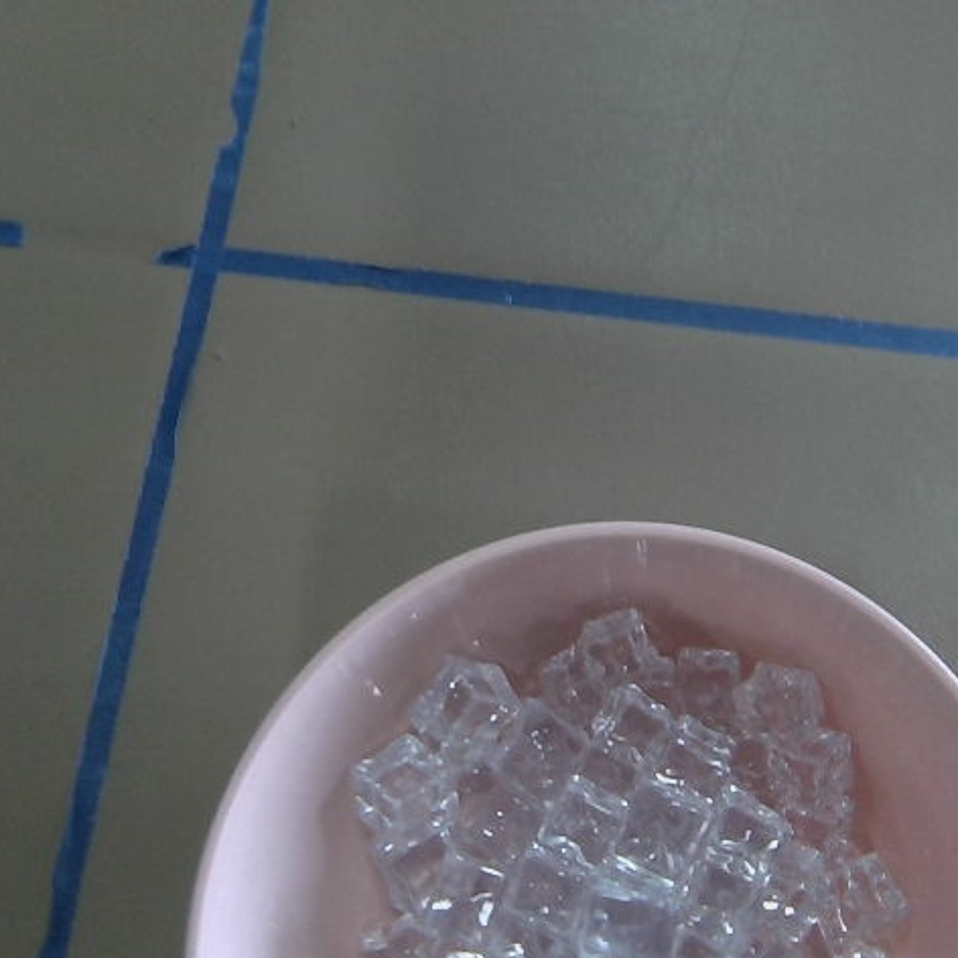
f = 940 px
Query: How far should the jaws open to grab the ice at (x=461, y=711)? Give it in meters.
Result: ~0.024m.
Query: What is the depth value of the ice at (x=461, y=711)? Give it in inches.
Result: ~11.2in.
